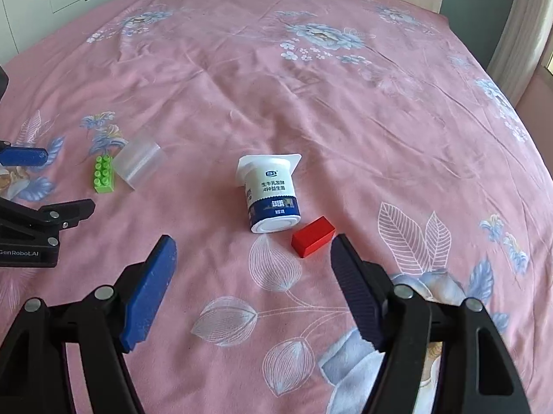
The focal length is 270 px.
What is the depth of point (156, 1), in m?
0.95
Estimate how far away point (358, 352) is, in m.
0.18
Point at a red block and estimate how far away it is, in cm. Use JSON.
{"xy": [312, 236], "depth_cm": 24.4}
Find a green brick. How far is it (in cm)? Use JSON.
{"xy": [103, 174], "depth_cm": 28.1}
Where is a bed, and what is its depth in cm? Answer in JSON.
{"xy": [298, 85], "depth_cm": 44.0}
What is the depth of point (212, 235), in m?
0.26
